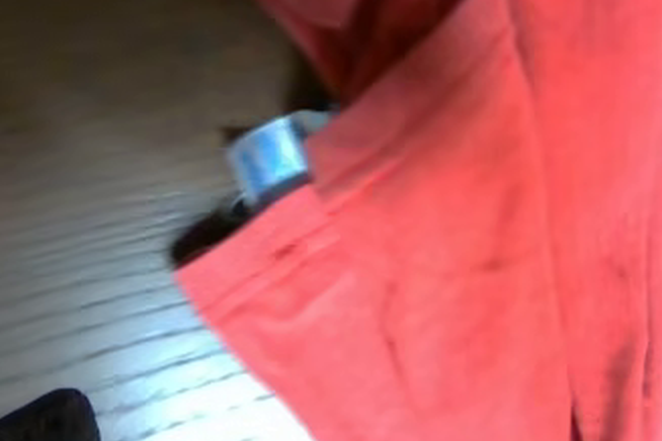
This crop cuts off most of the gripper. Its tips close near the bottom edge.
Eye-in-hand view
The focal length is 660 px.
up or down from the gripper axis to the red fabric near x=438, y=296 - down
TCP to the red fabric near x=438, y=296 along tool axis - 7.3 cm
